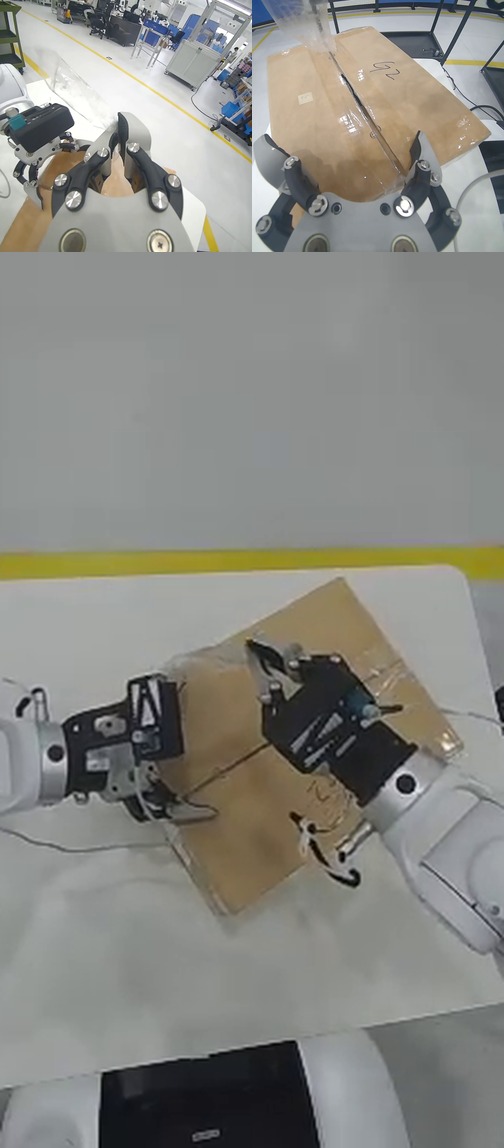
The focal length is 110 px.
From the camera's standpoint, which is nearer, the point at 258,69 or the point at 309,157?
the point at 309,157

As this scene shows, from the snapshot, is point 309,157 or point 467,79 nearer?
point 309,157

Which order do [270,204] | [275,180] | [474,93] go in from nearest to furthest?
[275,180], [270,204], [474,93]

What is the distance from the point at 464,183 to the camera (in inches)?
10.50

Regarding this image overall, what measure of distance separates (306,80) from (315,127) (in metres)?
0.093

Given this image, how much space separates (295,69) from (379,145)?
198mm

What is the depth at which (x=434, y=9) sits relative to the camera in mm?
2285

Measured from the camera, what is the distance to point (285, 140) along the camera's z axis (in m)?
0.119

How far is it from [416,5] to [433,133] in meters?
3.224

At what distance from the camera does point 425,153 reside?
95mm

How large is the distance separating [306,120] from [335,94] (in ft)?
0.177

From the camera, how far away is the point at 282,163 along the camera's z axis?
6.7cm

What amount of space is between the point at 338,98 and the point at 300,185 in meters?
0.120

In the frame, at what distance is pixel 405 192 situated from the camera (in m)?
0.069

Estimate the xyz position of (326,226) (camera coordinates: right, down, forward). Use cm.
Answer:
(-2.4, 4.7, 4.7)

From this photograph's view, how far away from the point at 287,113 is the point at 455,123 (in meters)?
0.212

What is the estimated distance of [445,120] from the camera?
14.2 cm

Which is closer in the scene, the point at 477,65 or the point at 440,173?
the point at 440,173

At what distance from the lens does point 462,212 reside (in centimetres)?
23.9

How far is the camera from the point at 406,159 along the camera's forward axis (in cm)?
11.7

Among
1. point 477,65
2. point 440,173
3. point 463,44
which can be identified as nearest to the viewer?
point 440,173

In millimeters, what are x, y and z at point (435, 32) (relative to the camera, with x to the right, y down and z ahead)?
(882, -1434, 1801)

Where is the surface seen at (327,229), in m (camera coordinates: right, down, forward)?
(-0.023, 0.048, 0.046)
